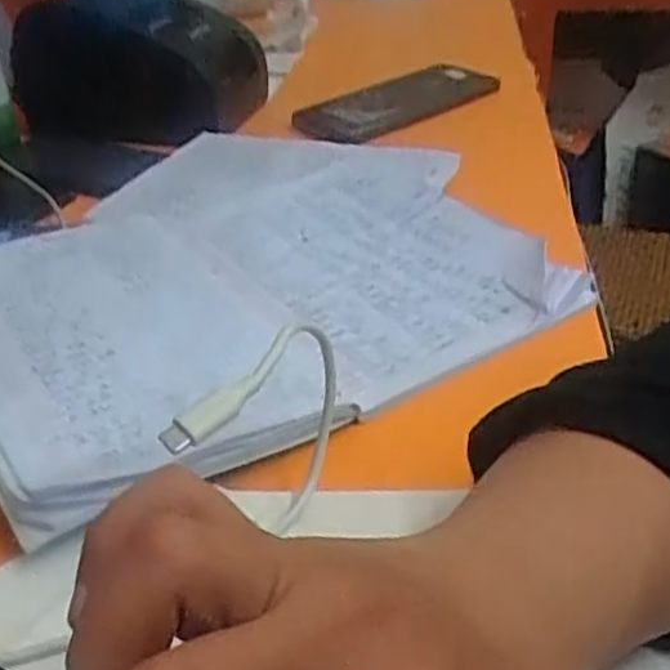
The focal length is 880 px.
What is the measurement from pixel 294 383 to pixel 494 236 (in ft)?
0.55

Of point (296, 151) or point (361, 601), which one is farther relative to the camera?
point (296, 151)

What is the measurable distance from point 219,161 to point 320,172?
0.09 meters

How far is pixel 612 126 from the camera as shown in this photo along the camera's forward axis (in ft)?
4.33

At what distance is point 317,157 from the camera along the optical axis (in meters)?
0.63

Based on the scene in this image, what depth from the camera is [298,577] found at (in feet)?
0.56

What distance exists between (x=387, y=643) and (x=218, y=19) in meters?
0.71

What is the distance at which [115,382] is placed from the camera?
1.308 ft

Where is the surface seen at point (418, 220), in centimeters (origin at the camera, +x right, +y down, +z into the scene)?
(5.0, -6.8, 53.8)

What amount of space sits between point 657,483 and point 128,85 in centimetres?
59.2

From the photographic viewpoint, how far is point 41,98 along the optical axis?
0.75m

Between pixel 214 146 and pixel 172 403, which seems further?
pixel 214 146

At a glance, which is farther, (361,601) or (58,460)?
(58,460)

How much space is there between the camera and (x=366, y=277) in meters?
0.50

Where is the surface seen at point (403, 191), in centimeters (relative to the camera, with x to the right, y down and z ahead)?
(4.4, -9.1, 57.2)

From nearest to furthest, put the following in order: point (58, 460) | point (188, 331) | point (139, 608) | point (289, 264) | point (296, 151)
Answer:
point (139, 608) → point (58, 460) → point (188, 331) → point (289, 264) → point (296, 151)

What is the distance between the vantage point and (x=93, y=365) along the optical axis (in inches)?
16.20

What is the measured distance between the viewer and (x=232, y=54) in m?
0.80

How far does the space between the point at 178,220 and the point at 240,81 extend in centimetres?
31.2

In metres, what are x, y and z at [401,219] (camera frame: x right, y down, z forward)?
(0.040, -0.070, 0.547)

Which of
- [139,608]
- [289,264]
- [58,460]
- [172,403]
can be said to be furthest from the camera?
[289,264]

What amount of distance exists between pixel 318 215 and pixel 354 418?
18.4 centimetres

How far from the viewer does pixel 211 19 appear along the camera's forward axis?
78.0 centimetres
